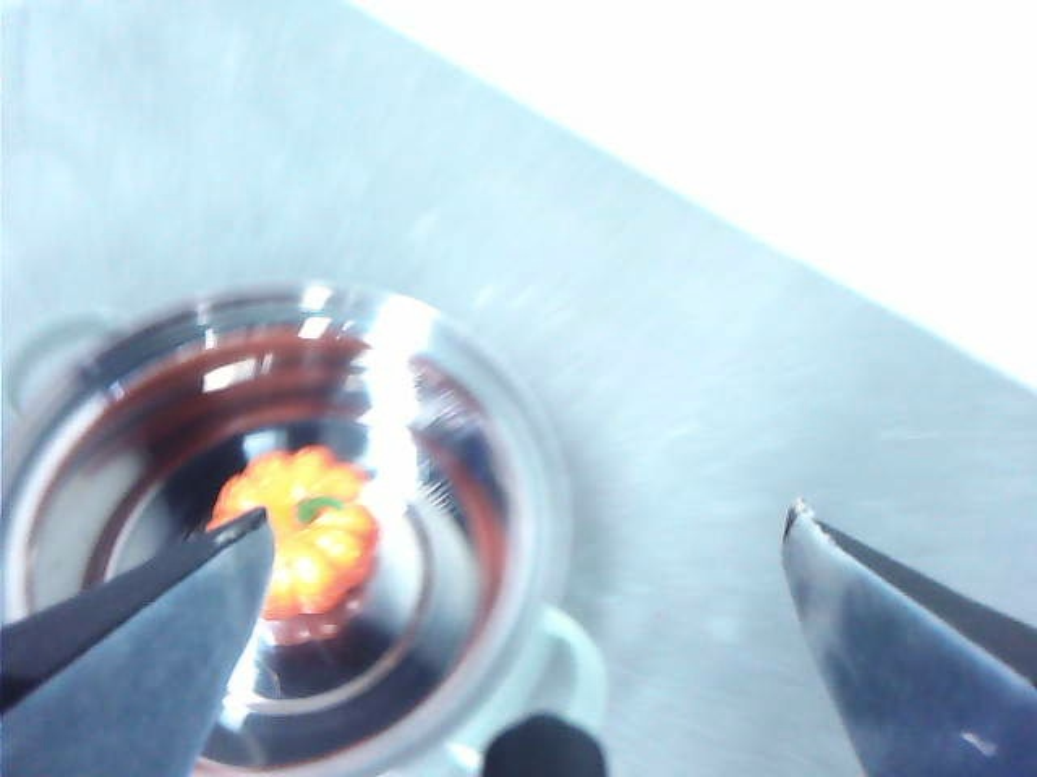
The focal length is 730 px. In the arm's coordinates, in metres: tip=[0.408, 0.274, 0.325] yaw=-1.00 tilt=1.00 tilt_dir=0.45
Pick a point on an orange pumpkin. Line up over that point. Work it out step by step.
Orange pumpkin: pixel (316, 543)
Where the gripper would land: (429, 722)
Gap right in the picture ≈ -0.057 m
Gap up in the picture ≈ 0.077 m
Picture right, in the arm's axes = (cos(yaw), sin(yaw)) = (cos(-1.00), sin(-1.00)) = (0.540, -0.841)
Picture up, in the arm's axes = (-sin(yaw), cos(yaw)) = (0.841, 0.540)
Move = gap right · picture right + gap up · picture up = -0.057 · (0.540, -0.841) + 0.077 · (0.841, 0.540) = (0.034, 0.090) m
Target = tip + move = (0.408, 0.274) + (0.034, 0.090) = (0.442, 0.364) m
Length of the move = √(0.034² + 0.090²) = 0.096 m
Lined up before moving (within 0.02 m)? 0.096 ≥ 0.02, so no
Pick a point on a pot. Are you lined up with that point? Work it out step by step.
Pot: pixel (535, 470)
Where the gripper would land: (429, 722)
Gap right in the picture ≈ 0.038 m
Gap up in the picture ≈ 0.107 m
Picture right, in the arm's axes = (cos(yaw), sin(yaw)) = (cos(-1.00), sin(-1.00)) = (0.540, -0.841)
Picture up, in the arm's axes = (-sin(yaw), cos(yaw)) = (0.841, 0.540)
Move = gap right · picture right + gap up · picture up = 0.038 · (0.540, -0.841) + 0.107 · (0.841, 0.540) = (0.111, 0.026) m
Target = tip + move = (0.408, 0.274) + (0.111, 0.026) = (0.519, 0.300) m
Length of the move = √(0.111² + 0.026²) = 0.114 m
Lined up (within 0.02 m)? 0.114 ≥ 0.02, so no
